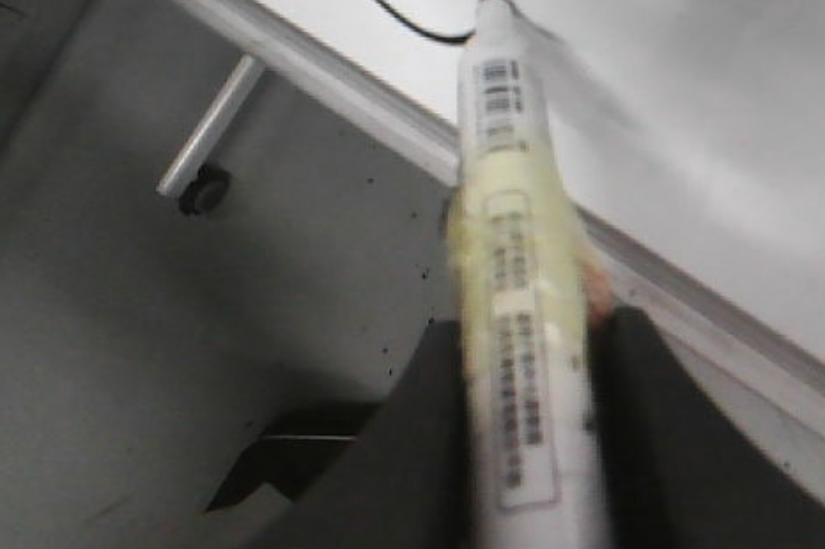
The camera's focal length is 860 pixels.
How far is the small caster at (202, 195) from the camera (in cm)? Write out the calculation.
Physical size ≈ 7.4 cm
Edge pixels: (189, 215), (221, 168)
Apparent size = sqrt((221 - 189)^2 + (215 - 168)^2) = 57 px
Distance from the camera = focal length * physical size / apparent size = 860 * 7.4 / 57 = 111.6 cm
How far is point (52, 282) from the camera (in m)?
1.217
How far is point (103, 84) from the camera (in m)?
1.256
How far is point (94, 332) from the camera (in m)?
1.186
